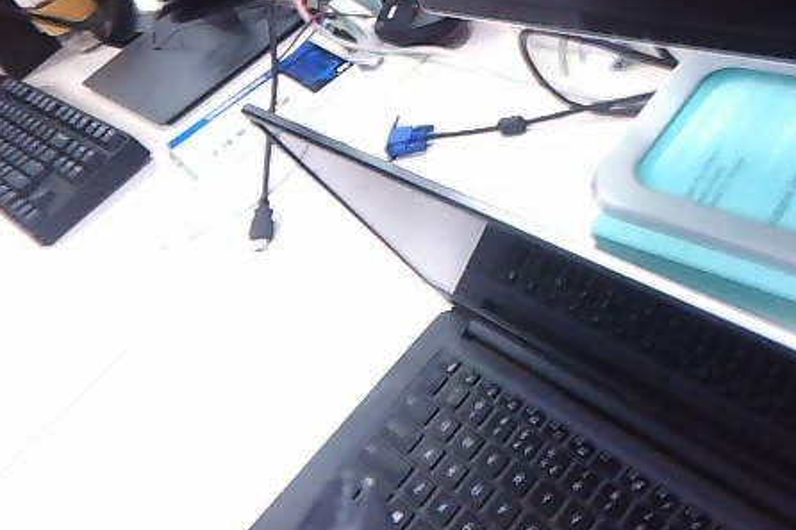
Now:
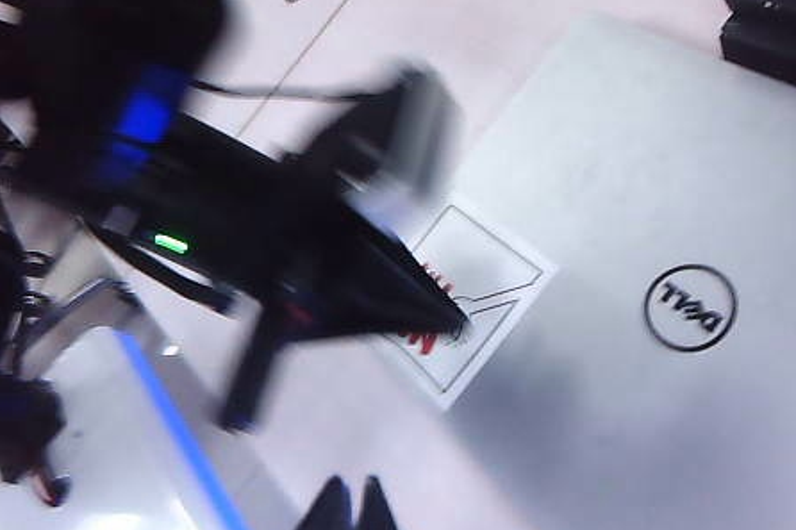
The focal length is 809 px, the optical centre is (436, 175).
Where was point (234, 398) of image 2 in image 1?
moved
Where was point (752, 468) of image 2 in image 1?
out of view
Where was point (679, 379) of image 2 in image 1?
out of view
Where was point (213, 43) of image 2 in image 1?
moved
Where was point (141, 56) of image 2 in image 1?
moved
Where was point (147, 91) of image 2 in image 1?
moved
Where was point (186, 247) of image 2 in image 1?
moved
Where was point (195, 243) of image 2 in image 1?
moved
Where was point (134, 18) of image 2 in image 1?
moved
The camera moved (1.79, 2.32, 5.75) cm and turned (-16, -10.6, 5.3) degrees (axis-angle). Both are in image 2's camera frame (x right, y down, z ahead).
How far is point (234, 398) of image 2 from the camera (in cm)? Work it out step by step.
Same point in image 1: it moved, so can't triangulate
Estimated depth ≈ 28.5 cm
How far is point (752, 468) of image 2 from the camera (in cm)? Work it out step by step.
Same point in image 1: out of view, so can't triangulate
Estimated depth ≈ 32.1 cm
